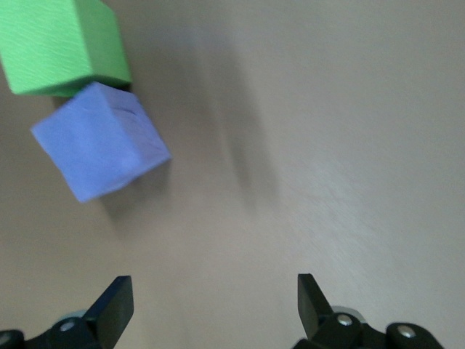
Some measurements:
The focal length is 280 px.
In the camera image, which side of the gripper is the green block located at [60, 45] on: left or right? left
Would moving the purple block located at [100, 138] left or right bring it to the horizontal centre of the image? right
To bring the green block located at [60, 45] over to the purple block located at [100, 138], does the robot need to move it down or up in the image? down
